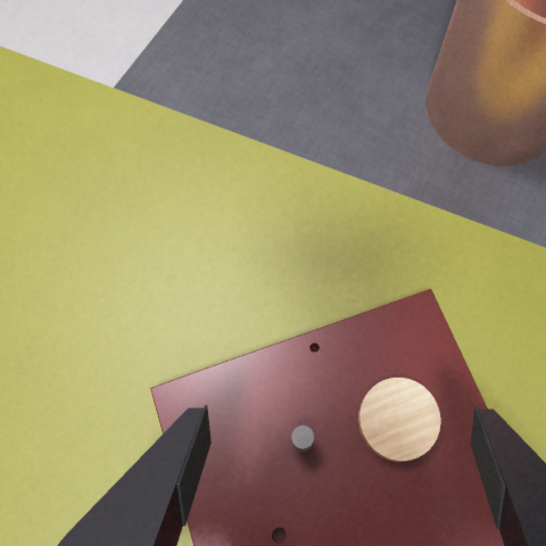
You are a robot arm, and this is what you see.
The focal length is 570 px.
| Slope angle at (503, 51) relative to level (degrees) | 90 degrees |
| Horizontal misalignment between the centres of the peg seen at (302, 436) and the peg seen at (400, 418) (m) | 0.044 metres |
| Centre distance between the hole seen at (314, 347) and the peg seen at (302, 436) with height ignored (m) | 0.042 metres |
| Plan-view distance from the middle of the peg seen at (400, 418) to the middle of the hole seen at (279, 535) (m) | 0.070 metres |
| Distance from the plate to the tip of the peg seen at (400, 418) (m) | 0.007 metres |
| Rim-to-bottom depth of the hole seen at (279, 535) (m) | 0.005 metres |
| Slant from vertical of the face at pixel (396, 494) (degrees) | 90 degrees |
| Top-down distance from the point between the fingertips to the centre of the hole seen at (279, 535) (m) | 0.039 metres |
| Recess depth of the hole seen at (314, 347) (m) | 0.008 metres |
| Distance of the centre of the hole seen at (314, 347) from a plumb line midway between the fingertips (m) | 0.045 metres |
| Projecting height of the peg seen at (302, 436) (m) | 0.019 metres |
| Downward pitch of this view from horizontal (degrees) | 68 degrees |
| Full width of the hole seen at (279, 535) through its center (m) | 0.006 metres |
